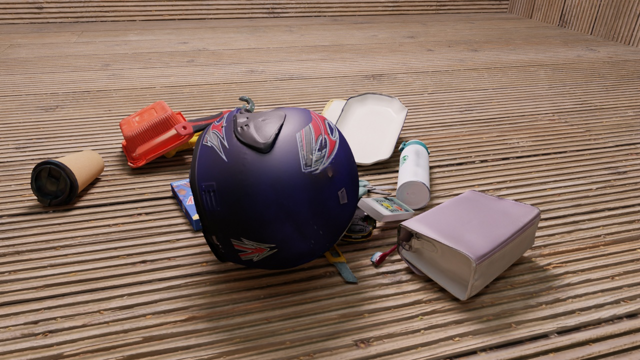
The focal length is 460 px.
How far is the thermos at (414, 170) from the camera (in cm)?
98.9
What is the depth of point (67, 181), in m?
0.876
